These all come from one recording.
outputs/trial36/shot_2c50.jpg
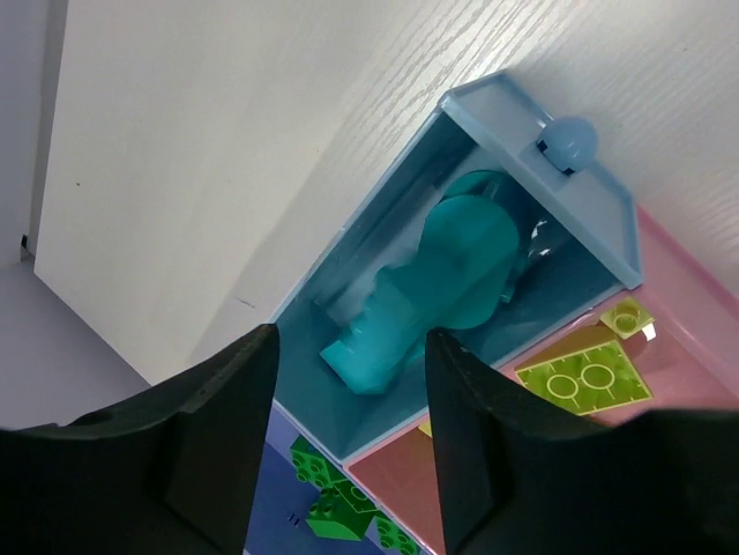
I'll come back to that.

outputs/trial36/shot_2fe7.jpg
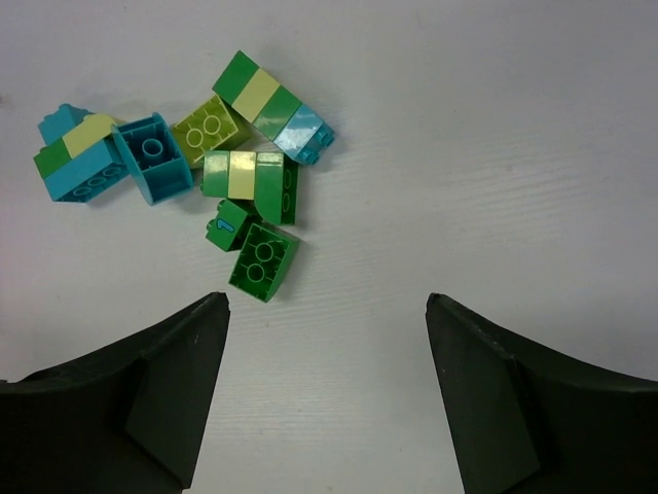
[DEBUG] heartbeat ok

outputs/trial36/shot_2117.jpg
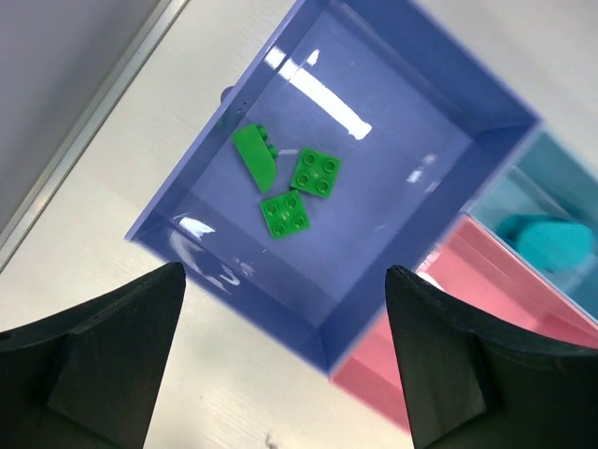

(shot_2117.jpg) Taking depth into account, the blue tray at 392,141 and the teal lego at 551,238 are 14.5 centimetres apart.
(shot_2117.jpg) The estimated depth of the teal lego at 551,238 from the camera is 28.2 centimetres.
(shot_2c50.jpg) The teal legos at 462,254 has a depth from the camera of 18.1 centimetres.
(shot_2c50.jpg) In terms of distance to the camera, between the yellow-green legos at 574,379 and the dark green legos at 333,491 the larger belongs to the dark green legos.
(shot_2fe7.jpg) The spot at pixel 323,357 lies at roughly 29.3 centimetres from the camera.
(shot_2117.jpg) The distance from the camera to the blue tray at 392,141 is 29.7 centimetres.
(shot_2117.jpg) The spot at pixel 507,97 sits 23.5 centimetres from the camera.
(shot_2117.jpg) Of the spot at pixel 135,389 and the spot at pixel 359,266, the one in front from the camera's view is the spot at pixel 135,389.
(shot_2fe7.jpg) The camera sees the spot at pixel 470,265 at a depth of 26.5 centimetres.
